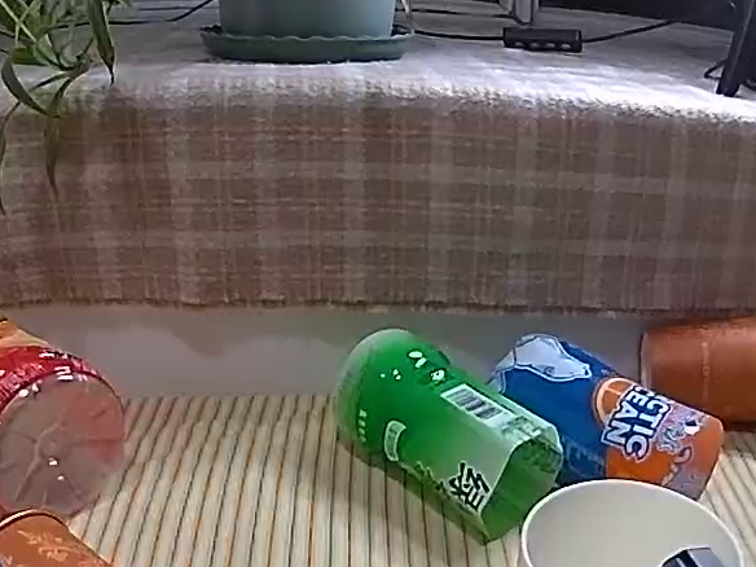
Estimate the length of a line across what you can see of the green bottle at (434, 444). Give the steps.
Physical span ≈ 6.0 cm
Edges: (409, 481), (477, 383)
Span in the image = √((477 − 409)² + (481 − 383)²) = 119 px
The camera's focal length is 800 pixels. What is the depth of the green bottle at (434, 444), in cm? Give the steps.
Distance from the camera = focal length × physical span / span in the image = 800 × 6.0 / 119 = 40.3 cm
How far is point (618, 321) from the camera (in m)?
0.483
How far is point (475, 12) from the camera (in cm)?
114.2
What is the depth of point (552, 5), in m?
1.135
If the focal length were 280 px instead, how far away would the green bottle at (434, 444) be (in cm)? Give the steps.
Distance from the camera = focal length × physical span / span in the image = 280 × 6.0 / 119 = 14.1 cm
